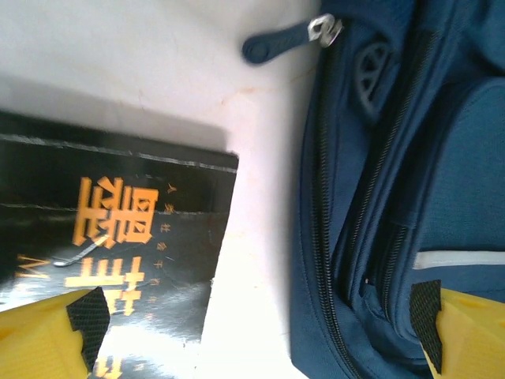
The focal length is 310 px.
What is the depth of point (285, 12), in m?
0.141
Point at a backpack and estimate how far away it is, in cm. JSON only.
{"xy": [400, 200], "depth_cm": 15.3}
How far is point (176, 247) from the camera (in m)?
0.131
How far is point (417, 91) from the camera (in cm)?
14.2
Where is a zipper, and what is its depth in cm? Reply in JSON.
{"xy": [262, 47], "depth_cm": 13.4}
